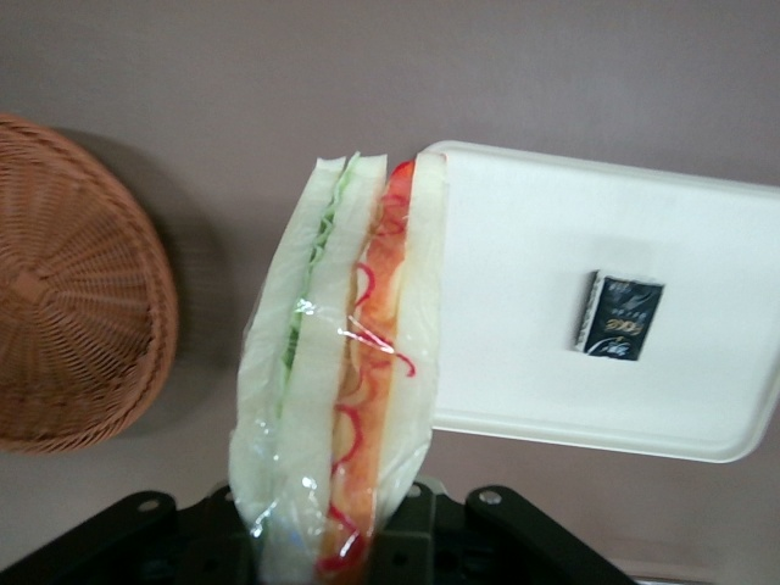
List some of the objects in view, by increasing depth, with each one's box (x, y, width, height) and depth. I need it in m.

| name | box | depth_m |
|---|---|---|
| small black box | [575, 271, 88, 90] | 0.413 |
| white tray | [428, 143, 352, 319] | 0.420 |
| brown wicker basket | [0, 115, 178, 338] | 0.430 |

